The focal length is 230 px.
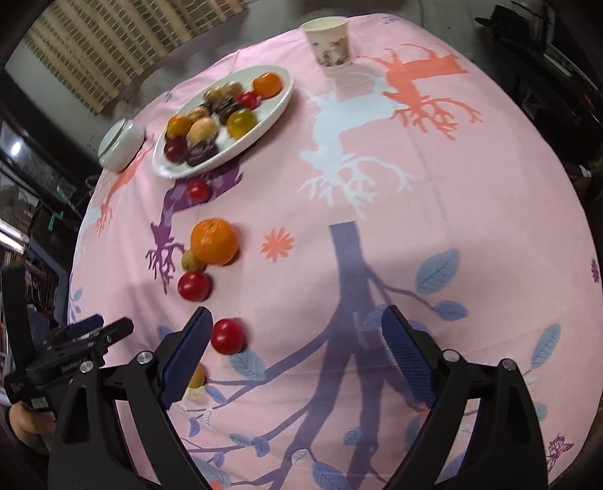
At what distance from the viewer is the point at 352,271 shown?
0.18 m

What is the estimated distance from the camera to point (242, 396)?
0.17 metres

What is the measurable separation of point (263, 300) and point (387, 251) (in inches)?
4.48

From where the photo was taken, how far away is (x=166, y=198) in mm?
296

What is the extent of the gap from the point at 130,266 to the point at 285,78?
367 millimetres

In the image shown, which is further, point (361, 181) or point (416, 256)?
point (361, 181)

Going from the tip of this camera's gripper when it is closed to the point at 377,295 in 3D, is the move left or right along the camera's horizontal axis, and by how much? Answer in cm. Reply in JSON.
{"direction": "right", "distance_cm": 6.0}

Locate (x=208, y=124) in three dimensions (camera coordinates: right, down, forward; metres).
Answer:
(-0.129, -0.174, 0.282)

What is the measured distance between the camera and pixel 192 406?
0.18 meters

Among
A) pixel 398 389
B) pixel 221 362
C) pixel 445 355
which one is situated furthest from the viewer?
pixel 221 362

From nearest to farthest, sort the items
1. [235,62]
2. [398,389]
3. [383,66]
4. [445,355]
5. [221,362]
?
1. [445,355]
2. [398,389]
3. [221,362]
4. [383,66]
5. [235,62]

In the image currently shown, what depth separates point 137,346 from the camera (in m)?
0.23

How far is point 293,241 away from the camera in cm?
20.9

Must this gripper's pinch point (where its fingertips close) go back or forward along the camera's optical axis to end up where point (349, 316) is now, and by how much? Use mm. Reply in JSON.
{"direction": "forward", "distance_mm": 43}

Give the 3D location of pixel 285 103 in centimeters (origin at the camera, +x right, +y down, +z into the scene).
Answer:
(-1.6, -17.7, 24.7)

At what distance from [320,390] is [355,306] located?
0.243 feet

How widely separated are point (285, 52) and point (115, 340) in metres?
0.54

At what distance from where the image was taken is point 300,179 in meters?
0.23

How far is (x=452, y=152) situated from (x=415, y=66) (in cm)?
17.1

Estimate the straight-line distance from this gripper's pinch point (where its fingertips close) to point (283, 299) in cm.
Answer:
6.7

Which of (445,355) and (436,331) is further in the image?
(436,331)

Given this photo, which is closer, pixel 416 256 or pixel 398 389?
pixel 398 389

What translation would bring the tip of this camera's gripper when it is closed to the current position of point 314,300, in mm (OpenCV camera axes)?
(12, 7, 56)

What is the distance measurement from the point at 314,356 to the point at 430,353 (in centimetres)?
11.5

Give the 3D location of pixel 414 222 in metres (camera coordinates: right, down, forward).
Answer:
(0.096, -0.020, 0.176)

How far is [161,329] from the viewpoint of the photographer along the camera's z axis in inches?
8.93

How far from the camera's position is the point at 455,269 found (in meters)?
0.15
